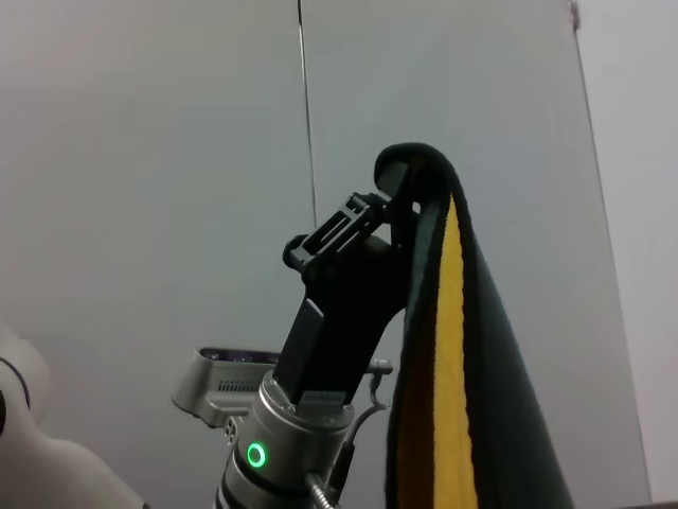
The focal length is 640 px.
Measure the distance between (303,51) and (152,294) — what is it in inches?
13.86

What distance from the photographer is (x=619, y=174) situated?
0.803m

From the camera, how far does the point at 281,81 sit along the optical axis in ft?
2.574

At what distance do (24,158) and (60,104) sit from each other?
73 mm

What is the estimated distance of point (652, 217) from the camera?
753 millimetres

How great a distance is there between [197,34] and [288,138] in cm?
16.7

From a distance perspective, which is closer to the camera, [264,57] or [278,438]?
[278,438]

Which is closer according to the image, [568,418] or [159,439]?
[159,439]

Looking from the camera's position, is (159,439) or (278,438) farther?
(159,439)

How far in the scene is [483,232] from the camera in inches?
31.00

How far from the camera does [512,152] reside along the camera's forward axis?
0.823 metres

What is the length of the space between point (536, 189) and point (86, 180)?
1.760ft

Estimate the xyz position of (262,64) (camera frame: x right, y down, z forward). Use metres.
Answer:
(-0.102, -0.234, 0.785)

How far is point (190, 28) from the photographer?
778mm

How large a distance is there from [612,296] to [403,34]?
425 mm

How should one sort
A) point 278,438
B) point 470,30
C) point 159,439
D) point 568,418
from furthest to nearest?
1. point 470,30
2. point 568,418
3. point 159,439
4. point 278,438

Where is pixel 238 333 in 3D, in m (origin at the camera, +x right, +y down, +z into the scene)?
(-0.116, 0.084, 0.696)

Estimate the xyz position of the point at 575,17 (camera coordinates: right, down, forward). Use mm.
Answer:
(313, -326, 884)

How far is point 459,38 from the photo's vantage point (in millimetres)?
849

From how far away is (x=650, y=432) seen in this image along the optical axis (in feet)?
2.495

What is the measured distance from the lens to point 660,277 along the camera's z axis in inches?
29.22

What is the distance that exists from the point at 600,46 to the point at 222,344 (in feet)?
1.982

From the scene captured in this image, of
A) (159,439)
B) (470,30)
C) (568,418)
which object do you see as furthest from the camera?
(470,30)
